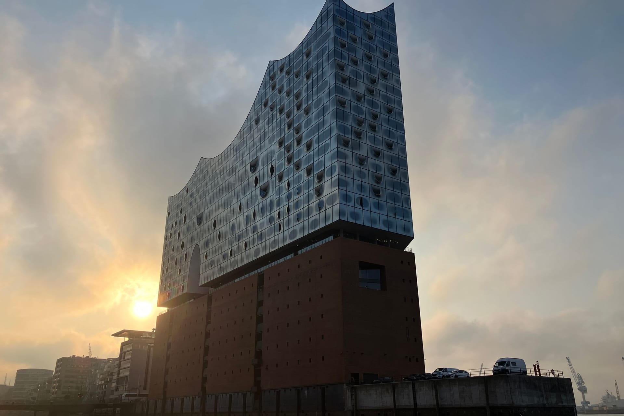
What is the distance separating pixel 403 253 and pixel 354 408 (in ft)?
71.3

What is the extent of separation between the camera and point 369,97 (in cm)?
7056

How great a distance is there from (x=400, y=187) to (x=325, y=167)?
1162 cm

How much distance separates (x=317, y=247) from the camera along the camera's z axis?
62344 mm

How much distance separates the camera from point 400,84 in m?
76.5

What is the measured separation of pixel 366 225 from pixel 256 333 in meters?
24.0

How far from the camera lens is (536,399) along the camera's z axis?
131 feet

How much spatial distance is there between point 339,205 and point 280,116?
26.4 metres

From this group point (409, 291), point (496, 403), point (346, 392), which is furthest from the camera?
point (409, 291)

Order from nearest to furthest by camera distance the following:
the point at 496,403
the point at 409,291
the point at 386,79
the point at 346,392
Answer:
the point at 496,403 < the point at 346,392 < the point at 409,291 < the point at 386,79

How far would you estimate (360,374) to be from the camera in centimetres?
5381

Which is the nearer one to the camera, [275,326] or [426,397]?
[426,397]

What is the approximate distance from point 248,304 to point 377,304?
79.7 ft

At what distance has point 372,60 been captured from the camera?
7388 centimetres

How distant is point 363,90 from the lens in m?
70.2

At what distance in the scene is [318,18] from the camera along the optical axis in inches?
2965

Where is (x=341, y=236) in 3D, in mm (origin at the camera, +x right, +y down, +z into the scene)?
(3716, 3634, 60344)

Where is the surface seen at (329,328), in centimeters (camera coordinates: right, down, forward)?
(208, 1413, 5619)

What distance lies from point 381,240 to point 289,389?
23025 mm

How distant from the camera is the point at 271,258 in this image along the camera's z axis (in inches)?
2948

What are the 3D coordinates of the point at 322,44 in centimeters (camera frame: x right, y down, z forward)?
(165, -2477, 7244)

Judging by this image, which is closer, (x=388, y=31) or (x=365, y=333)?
(x=365, y=333)

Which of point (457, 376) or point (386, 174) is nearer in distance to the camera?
point (457, 376)
